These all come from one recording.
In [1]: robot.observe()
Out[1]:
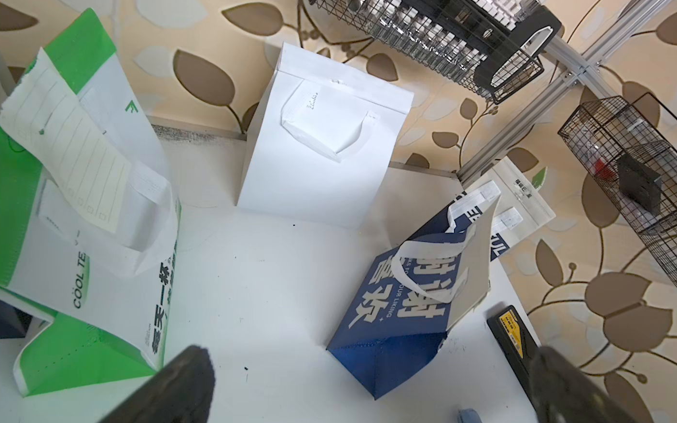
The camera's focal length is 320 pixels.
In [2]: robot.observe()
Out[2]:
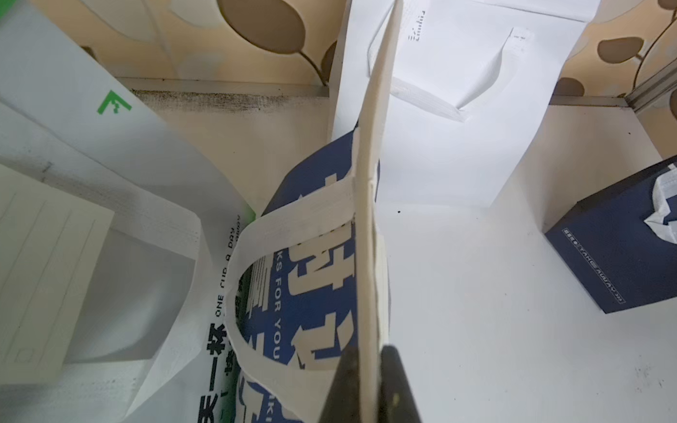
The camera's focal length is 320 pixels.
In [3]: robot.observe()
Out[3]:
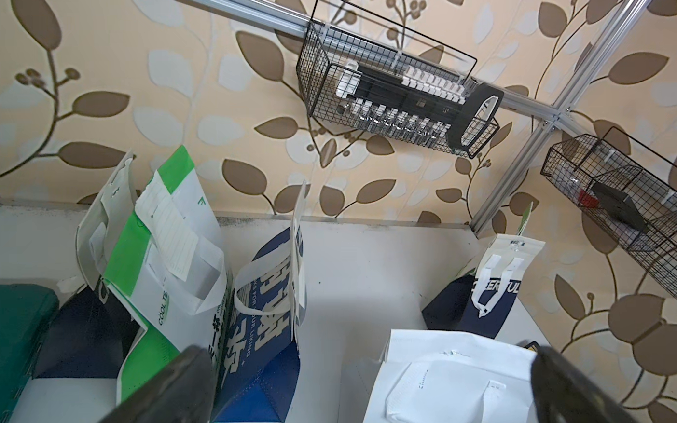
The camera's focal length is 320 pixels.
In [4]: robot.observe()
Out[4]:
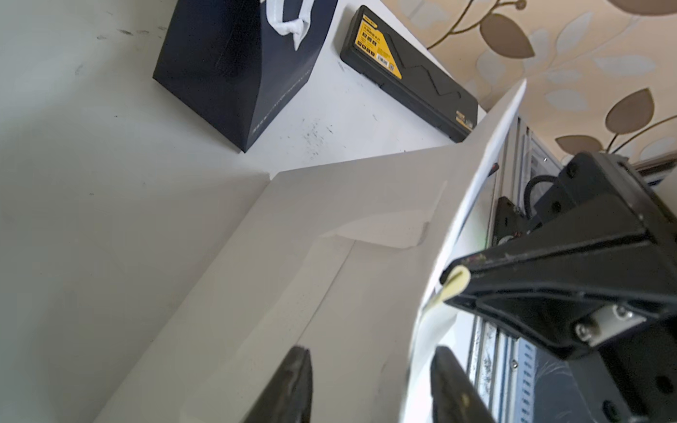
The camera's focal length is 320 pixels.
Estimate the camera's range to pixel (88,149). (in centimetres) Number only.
26.5
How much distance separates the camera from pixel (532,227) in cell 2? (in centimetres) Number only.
43.4
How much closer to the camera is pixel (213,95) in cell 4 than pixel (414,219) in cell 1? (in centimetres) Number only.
46.7
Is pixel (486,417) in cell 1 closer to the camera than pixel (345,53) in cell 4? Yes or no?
No
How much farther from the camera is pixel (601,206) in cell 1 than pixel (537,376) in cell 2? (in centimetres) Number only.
32.8
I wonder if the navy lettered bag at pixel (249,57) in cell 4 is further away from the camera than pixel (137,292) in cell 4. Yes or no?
No
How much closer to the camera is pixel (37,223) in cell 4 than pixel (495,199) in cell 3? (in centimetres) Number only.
75.4
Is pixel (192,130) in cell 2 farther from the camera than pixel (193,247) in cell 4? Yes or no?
Yes
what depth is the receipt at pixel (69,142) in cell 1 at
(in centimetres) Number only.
24.8
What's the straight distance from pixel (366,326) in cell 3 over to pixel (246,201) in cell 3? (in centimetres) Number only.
37.1
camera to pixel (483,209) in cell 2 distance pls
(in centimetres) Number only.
42.9
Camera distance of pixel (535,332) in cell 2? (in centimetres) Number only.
38.0
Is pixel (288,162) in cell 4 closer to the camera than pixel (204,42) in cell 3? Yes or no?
Yes
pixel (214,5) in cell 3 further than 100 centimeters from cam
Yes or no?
No
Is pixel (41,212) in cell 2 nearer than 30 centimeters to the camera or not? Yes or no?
Yes
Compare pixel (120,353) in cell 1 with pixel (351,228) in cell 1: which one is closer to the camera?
pixel (120,353) in cell 1
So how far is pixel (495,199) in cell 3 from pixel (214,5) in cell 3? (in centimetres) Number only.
90.1
